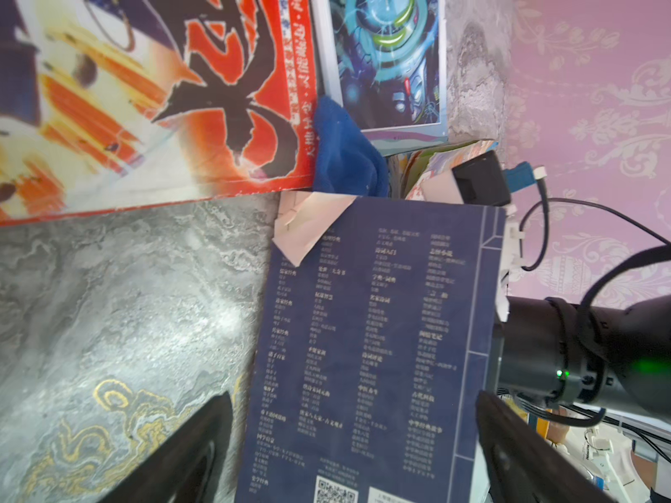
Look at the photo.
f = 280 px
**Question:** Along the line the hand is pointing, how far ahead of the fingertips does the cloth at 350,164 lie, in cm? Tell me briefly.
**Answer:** 13.5 cm ahead.

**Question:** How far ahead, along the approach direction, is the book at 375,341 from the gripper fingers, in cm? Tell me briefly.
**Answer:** The book at 375,341: 5.3 cm.

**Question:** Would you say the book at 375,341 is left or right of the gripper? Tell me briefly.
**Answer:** Looks like right.

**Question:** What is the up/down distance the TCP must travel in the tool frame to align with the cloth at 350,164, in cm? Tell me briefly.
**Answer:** Approximately 4.7 cm up.

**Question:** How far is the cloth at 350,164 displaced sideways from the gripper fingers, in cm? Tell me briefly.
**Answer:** 0.3 cm to the left, roughly.

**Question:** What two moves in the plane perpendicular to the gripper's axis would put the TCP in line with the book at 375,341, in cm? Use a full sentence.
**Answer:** The gripper should go 1.1 cm to the right and 2.4 cm down.

